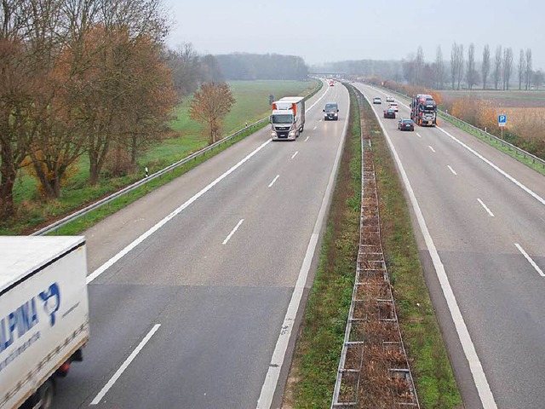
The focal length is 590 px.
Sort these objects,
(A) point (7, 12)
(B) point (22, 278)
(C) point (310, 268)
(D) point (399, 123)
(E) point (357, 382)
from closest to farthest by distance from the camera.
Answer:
(B) point (22, 278), (E) point (357, 382), (C) point (310, 268), (A) point (7, 12), (D) point (399, 123)

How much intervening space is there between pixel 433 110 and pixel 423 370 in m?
49.7

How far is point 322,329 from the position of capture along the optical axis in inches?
510

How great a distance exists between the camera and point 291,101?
151ft

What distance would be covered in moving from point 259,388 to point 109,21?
2859cm

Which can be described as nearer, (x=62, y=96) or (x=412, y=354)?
(x=412, y=354)

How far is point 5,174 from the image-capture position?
86.7 ft

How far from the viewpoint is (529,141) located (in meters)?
43.2

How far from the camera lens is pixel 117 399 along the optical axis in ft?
33.0

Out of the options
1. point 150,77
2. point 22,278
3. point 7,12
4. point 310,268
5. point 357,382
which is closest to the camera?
point 22,278

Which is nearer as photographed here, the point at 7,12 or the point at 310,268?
the point at 310,268

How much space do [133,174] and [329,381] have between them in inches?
1123

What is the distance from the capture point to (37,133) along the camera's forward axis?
89.8ft

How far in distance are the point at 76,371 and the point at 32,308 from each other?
9.23ft

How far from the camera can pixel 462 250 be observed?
18516 millimetres

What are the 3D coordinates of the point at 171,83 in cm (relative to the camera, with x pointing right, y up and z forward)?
(-745, 896, 4366)

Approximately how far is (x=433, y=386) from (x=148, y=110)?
29643mm

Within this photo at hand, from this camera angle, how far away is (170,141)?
60781 mm

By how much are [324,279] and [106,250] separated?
23.3ft

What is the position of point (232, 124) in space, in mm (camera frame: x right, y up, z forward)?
(-5321, 10699, 79438)

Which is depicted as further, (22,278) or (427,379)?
(427,379)

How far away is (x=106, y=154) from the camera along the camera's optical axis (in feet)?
121

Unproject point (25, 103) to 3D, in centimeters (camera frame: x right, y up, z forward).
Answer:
(-1045, 428, 2506)
